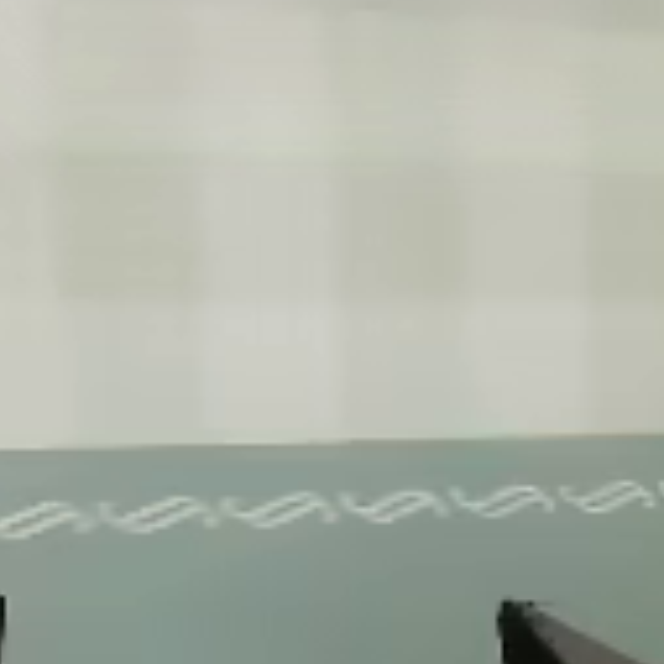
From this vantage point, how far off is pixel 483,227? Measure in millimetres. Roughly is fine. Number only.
376
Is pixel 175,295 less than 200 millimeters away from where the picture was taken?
no
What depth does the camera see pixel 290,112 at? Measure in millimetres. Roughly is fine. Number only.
355
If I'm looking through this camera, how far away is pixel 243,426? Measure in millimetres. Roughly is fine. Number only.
349
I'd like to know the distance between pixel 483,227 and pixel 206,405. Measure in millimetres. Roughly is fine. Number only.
98
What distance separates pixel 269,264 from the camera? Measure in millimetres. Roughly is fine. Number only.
353
